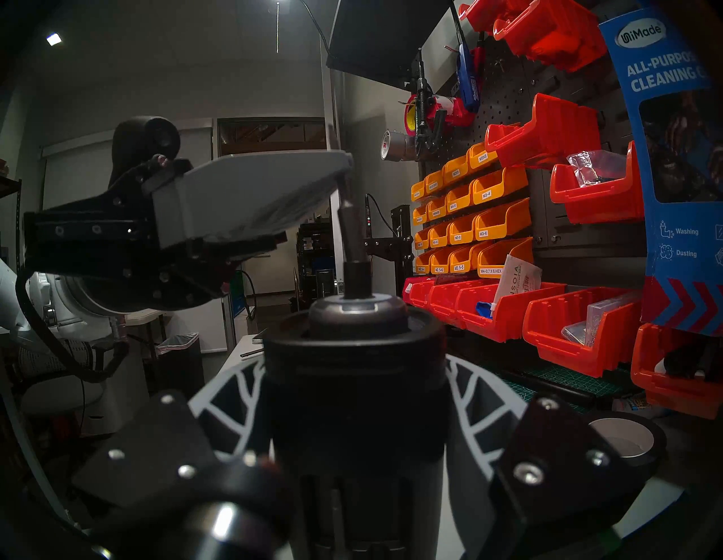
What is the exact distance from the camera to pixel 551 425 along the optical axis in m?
0.06

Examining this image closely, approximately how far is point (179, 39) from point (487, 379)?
3.08 metres

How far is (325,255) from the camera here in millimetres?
3953

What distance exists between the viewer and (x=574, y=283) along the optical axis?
439mm

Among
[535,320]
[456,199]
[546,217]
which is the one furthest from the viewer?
[456,199]

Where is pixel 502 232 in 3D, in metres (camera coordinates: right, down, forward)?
(0.270, -0.084, 0.494)

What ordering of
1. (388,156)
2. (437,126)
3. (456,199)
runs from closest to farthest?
(437,126)
(456,199)
(388,156)

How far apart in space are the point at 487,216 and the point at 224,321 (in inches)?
88.86

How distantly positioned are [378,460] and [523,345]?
0.60m

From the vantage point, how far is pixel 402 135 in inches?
31.56

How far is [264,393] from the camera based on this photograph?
0.09 meters

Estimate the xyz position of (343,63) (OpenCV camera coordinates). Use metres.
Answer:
(-0.046, -0.712, 0.834)

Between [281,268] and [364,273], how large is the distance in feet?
16.57

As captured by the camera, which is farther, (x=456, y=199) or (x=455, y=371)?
(x=456, y=199)

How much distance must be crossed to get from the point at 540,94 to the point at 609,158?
11.8cm

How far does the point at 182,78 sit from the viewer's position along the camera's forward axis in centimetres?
205.1

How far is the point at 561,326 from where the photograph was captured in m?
0.33

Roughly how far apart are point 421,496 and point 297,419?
5.0 centimetres

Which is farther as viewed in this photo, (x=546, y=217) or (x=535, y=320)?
(x=546, y=217)

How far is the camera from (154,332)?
1981mm

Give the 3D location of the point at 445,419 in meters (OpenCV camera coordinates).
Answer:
(0.029, 0.046, 0.086)

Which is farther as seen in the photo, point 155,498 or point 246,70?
point 246,70

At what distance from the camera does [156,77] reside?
1.98 metres
